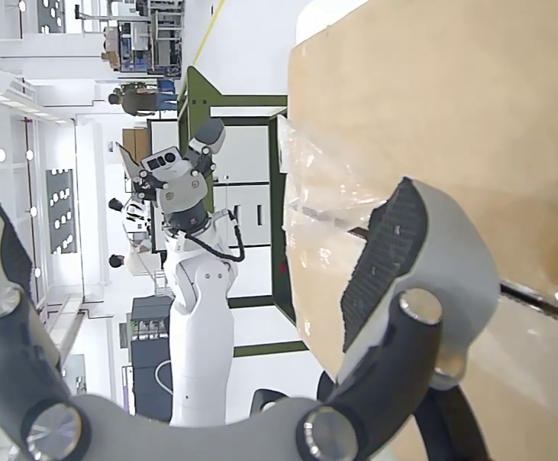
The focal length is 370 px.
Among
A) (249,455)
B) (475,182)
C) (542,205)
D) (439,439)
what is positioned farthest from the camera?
(475,182)

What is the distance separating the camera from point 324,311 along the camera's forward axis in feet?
0.893

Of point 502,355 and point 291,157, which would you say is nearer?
point 502,355

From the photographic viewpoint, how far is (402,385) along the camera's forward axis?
7.0 centimetres

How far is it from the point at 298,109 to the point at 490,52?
155 mm

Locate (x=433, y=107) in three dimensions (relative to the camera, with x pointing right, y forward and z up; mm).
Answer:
(59, 147, 48)

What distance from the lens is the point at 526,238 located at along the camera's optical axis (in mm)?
123

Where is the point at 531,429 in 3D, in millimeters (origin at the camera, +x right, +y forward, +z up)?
(79, 129, -62)

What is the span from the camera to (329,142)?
0.228 metres

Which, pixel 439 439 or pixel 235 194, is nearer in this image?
pixel 439 439

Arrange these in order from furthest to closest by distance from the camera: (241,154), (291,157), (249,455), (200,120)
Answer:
(241,154) > (200,120) > (291,157) > (249,455)

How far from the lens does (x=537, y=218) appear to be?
4.64 inches

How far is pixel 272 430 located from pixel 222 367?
51.5 cm

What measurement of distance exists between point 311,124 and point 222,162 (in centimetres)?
159.5

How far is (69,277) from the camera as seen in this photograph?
19.469ft

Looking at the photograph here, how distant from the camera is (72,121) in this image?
17.493 ft

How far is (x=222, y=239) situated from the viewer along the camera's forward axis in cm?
53.0

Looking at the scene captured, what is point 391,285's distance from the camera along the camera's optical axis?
8.3 centimetres

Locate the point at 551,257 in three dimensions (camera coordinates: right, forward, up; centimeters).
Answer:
(7.8, 11.6, -0.8)

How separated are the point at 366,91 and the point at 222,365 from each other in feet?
1.520

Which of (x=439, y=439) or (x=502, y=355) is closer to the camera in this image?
(x=439, y=439)

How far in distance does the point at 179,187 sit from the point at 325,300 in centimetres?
27.4

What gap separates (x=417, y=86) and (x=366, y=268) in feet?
0.321
